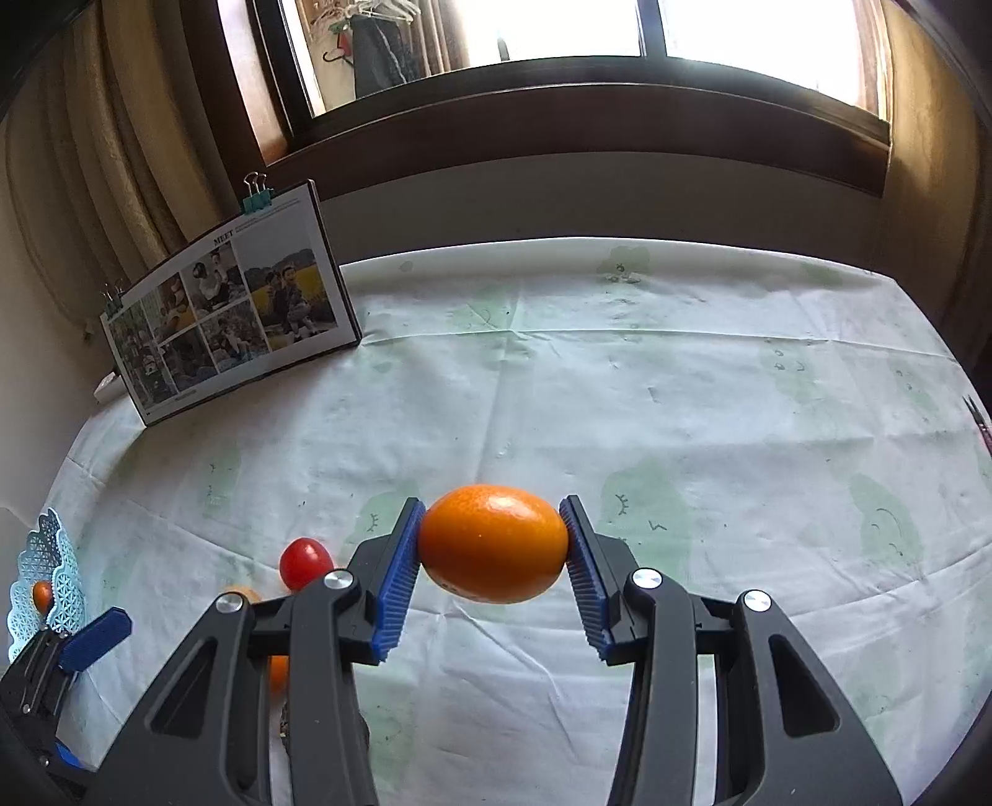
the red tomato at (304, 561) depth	15.0 centimeters.
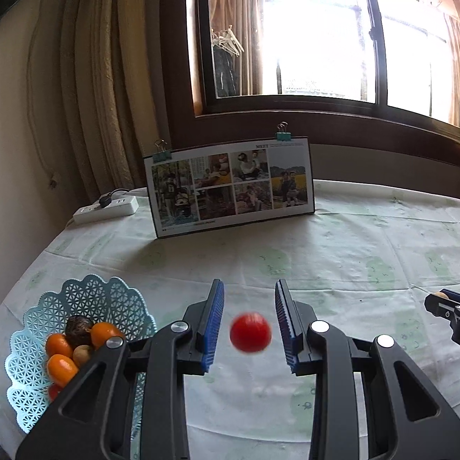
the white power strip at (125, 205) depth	44.2 centimeters.
